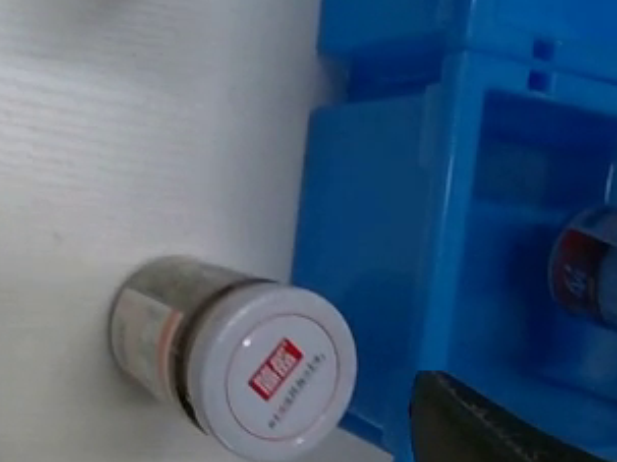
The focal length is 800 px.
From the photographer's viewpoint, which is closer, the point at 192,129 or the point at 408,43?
the point at 408,43

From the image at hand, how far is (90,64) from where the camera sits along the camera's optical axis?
12.61 inches

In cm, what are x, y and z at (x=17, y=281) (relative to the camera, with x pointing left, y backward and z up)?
(11.7, -31.0, -2.0)

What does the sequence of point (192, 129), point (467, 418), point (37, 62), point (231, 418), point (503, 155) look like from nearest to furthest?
point (467, 418) < point (231, 418) < point (37, 62) < point (192, 129) < point (503, 155)

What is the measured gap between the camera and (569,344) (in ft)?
1.555

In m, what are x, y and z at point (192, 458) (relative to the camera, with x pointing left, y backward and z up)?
(0.054, -0.360, -0.106)

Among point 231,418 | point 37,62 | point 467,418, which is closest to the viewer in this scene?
point 467,418

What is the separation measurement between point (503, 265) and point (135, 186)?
8.53 inches

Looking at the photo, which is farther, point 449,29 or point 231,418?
point 449,29

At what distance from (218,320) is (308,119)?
0.476 ft

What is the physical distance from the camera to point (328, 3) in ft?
1.215

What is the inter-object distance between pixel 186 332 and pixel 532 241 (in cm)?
25.4

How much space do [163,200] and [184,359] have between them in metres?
0.097

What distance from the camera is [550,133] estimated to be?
387 millimetres

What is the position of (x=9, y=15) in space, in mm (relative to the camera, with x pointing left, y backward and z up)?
(115, -301, 83)

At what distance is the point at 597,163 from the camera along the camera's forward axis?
477 millimetres

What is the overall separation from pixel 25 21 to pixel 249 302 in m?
0.144

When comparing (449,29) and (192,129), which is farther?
(192,129)

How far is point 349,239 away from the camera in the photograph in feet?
1.110

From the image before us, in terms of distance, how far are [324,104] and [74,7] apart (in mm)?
124

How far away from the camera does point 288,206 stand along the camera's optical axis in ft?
1.234

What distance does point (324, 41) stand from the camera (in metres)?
0.371

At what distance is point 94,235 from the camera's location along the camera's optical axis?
1.072 feet
